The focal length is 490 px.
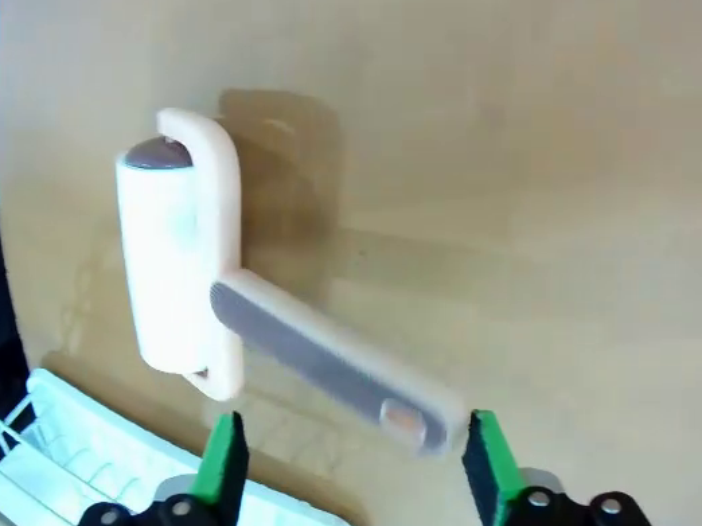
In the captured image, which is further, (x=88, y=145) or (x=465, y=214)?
(x=88, y=145)

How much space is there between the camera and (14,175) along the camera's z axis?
0.885 feet

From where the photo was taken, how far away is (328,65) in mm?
183

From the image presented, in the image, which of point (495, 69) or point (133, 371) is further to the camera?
point (133, 371)

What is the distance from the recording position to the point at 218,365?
0.210 meters

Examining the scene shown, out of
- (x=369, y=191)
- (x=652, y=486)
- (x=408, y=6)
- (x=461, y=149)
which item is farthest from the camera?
(x=652, y=486)

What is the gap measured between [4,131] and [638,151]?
1.158ft

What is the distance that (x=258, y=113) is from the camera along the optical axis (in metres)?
0.202

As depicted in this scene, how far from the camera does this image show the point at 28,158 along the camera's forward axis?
0.258 metres

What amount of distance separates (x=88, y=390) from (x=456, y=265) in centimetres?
31.3

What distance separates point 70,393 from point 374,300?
0.263 m

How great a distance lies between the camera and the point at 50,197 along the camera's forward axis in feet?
0.872

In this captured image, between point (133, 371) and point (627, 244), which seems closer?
point (627, 244)

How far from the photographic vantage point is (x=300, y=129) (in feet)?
0.655

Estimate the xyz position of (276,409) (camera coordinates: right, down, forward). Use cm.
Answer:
(-4.5, 8.7, 28.0)

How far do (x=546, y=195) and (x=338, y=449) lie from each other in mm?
192

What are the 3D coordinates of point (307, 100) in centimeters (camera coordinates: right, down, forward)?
(-1.8, -6.7, 19.3)

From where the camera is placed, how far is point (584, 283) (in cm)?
19.1

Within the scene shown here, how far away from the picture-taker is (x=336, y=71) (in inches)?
7.22

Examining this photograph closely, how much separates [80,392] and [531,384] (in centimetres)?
32.2

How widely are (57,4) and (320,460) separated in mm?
312

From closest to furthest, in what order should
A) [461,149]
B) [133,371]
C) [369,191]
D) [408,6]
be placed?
1. [408,6]
2. [461,149]
3. [369,191]
4. [133,371]

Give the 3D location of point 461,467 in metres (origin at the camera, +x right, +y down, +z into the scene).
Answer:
(0.063, 0.117, 0.257)
